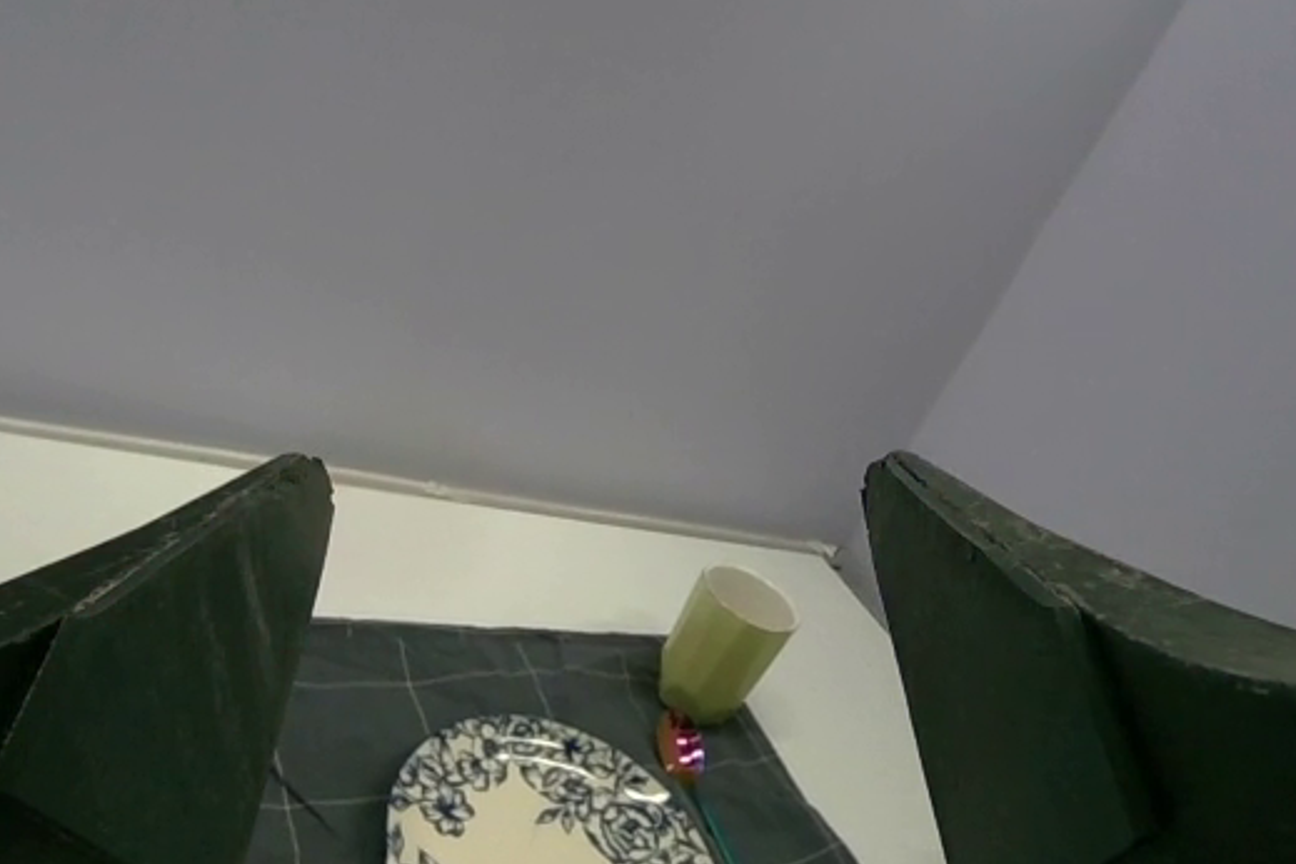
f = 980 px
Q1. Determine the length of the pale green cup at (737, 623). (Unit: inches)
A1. 4.8 inches.

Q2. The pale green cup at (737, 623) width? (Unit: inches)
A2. 3.0 inches.

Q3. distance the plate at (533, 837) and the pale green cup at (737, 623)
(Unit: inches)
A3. 8.5 inches.

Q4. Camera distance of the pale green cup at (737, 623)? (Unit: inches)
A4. 28.7 inches.

